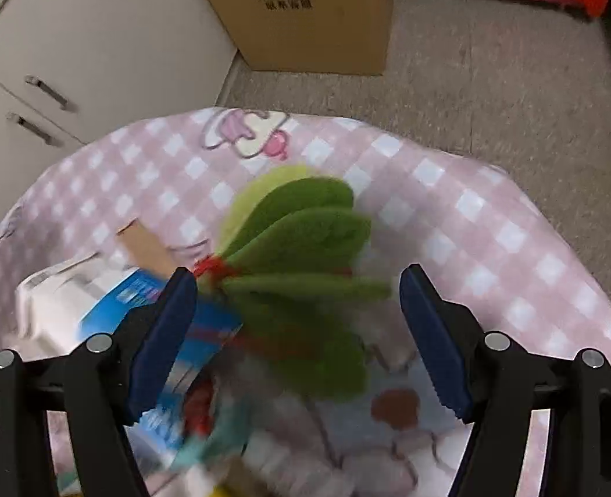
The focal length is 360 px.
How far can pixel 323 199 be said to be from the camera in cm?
14.1

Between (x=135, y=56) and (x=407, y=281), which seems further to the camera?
(x=135, y=56)

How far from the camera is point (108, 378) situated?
0.224 feet

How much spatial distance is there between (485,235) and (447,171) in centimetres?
3.4

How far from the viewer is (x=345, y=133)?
168 millimetres

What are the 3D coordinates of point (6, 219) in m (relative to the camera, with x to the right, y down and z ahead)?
(-0.259, -0.009, 0.231)

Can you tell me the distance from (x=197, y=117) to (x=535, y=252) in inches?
7.57

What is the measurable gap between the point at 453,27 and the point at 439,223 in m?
1.09

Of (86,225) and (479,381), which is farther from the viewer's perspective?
(86,225)

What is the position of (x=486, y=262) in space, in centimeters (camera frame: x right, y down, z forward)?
(7.7, 0.9, 14.1)

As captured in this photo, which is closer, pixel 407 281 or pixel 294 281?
pixel 407 281

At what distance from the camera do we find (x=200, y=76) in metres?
0.86

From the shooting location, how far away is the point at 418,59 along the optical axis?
92.2 centimetres

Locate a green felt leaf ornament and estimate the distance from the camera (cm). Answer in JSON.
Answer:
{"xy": [302, 263], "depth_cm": 14.5}

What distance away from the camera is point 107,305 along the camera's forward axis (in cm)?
14.0

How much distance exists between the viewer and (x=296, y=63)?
95.8 centimetres

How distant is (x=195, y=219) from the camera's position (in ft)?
0.59

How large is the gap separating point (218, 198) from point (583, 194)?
0.97m
